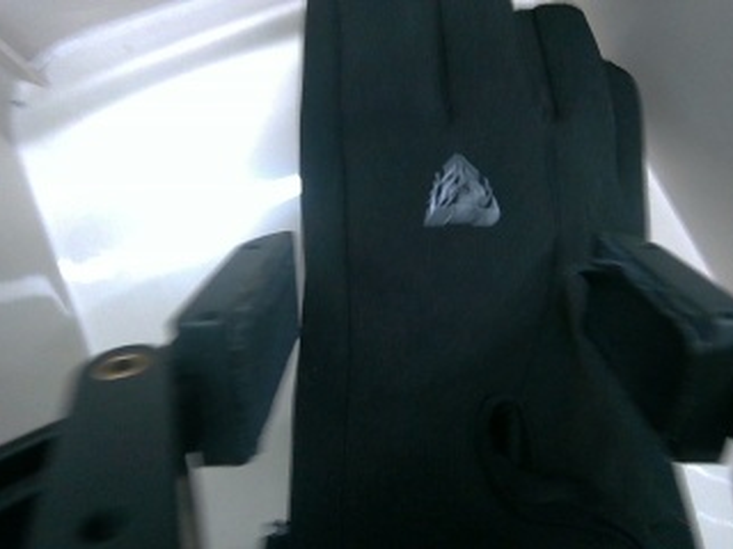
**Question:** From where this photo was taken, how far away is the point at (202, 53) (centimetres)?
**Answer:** 17.4 cm.

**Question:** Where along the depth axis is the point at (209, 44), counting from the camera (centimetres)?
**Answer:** 17.4 cm.

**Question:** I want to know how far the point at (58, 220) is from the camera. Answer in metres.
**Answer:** 0.165 m.

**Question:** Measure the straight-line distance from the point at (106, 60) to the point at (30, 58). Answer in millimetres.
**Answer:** 23 mm.

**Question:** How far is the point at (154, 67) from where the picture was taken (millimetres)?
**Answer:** 173 mm.

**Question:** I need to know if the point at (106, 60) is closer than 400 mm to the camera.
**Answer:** Yes.

